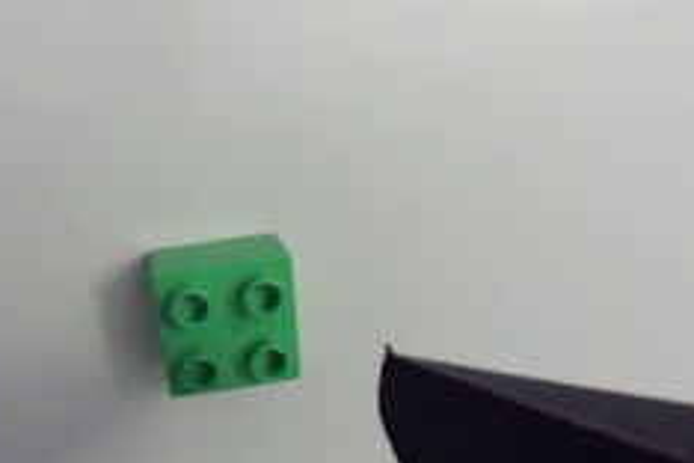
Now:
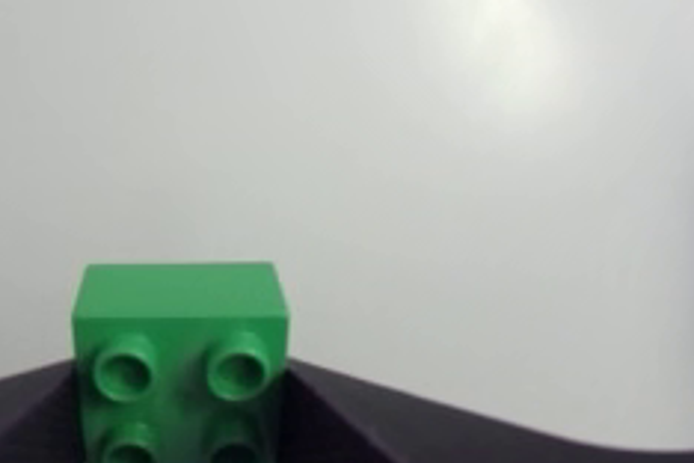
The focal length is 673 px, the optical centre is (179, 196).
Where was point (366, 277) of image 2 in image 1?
[488, 88]
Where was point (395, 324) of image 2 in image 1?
[520, 153]
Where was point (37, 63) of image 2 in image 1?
out of view
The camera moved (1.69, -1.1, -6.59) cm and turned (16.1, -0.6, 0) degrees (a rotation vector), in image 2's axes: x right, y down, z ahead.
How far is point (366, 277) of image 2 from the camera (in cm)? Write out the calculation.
In image 1: (488, 88)
Lens distortion: too large to triangulate
Depth ~ 22.7 cm
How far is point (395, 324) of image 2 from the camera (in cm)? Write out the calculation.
In image 1: (520, 153)
Lens distortion: too large to triangulate
Depth ~ 22.6 cm
